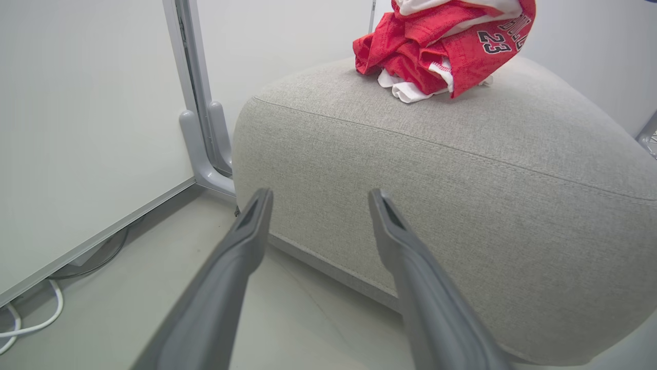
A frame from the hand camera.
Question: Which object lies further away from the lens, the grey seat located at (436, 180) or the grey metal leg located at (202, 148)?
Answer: The grey metal leg.

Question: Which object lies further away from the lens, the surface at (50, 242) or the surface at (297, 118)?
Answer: The surface at (50, 242).

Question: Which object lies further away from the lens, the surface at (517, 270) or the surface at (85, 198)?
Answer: The surface at (85, 198).

